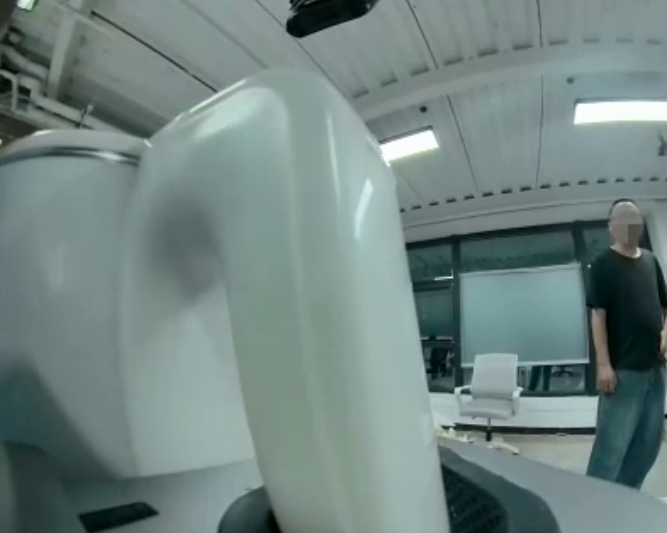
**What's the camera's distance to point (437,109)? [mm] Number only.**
1840

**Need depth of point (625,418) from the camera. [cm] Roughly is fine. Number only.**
53

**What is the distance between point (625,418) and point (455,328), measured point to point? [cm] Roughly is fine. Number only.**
241

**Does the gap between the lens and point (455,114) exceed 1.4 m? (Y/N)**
Y

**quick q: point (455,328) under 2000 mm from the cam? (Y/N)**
N

